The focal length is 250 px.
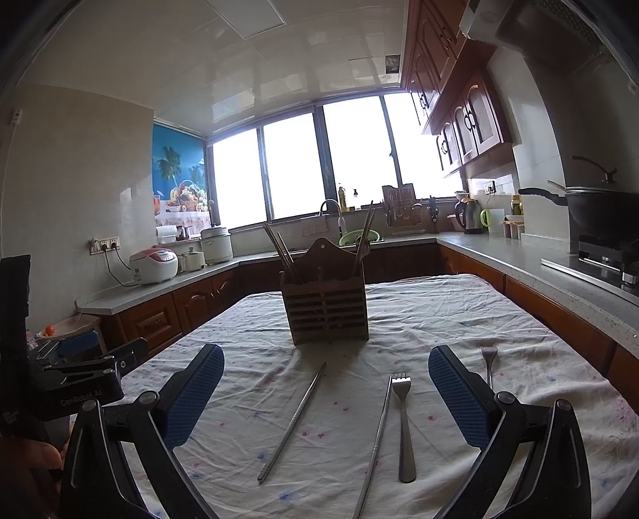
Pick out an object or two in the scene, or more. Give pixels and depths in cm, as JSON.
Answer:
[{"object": "slatted wooden utensil holder", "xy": [325, 309], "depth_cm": 42.8}, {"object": "fork", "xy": [403, 423], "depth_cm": 21.2}]

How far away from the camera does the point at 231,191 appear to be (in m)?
2.515

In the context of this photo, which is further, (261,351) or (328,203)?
(328,203)

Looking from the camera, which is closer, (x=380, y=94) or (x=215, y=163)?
(x=380, y=94)

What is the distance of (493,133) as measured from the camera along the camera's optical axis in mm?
809

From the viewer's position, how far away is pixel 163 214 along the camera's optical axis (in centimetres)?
181.5

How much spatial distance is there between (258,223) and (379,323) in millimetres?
2248

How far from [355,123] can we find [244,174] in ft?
4.258

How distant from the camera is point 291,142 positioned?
2282 mm

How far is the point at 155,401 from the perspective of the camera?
0.061 m

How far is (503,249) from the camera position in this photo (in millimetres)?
765

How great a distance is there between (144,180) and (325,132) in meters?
1.737

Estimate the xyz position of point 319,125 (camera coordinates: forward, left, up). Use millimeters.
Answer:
(2164, 51, 1495)

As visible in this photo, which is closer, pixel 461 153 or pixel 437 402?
pixel 437 402

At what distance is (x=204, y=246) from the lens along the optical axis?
185.5cm

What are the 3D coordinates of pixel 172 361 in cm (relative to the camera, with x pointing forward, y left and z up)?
(40.3, 30.5, -17.5)

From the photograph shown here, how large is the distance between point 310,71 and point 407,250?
1.664 m

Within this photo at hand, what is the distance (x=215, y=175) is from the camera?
2.500m
